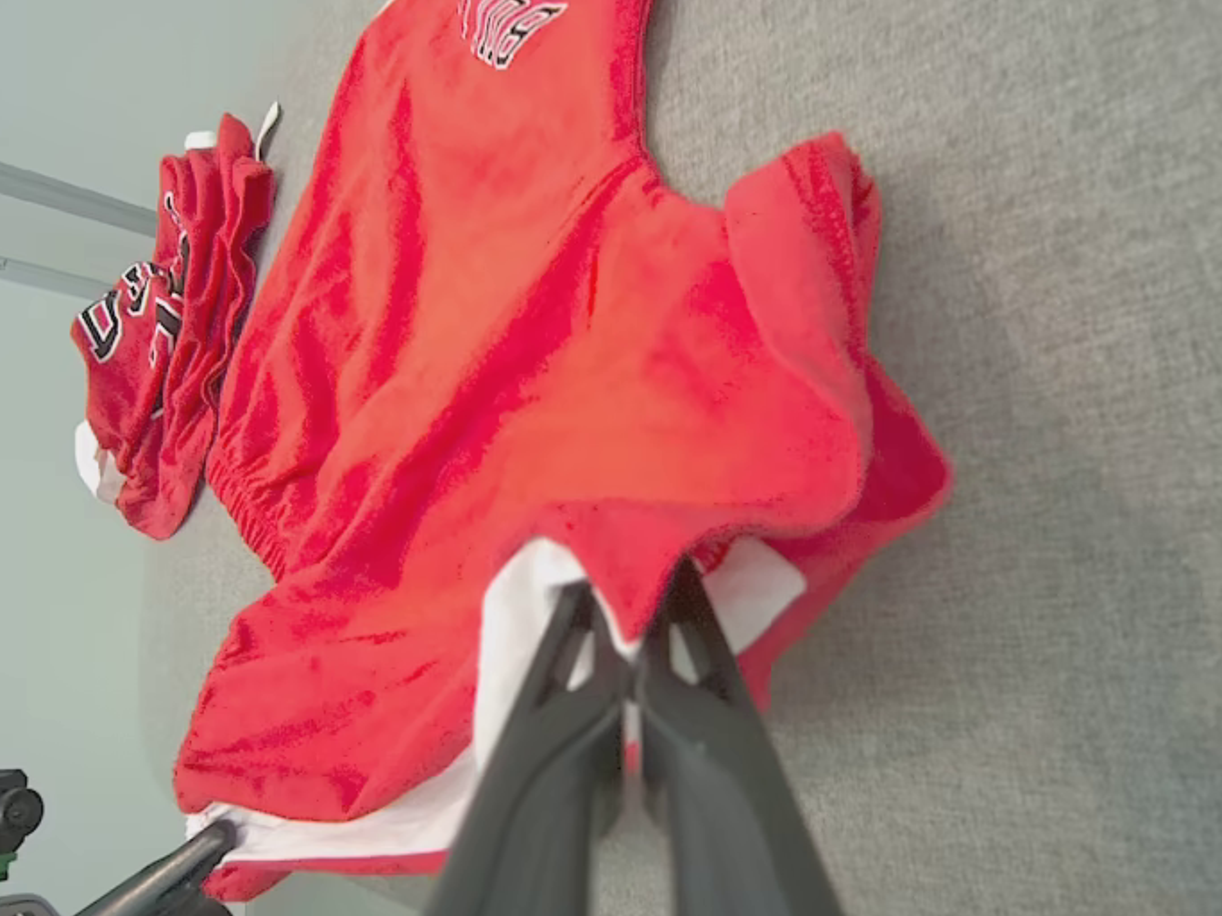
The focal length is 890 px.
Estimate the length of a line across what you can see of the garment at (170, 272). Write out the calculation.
Actual span ≈ 23.2 cm
Opposite edges: (111, 500), (206, 136)
Apparent span = √((206 - 111)² + (500 - 136)²) = 376 px
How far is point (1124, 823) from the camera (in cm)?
14.1
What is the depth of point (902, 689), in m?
0.17
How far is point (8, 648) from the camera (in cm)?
102.3
